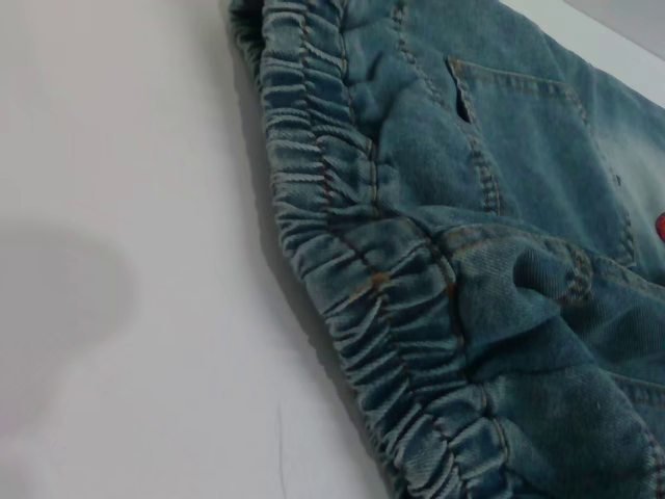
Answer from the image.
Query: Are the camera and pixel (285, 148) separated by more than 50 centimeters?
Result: no
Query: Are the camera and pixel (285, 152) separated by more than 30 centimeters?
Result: no
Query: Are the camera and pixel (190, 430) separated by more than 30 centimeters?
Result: no
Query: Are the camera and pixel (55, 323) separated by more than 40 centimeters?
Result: no
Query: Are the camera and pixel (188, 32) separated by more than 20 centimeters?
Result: yes
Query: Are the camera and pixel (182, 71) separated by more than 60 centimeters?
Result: no
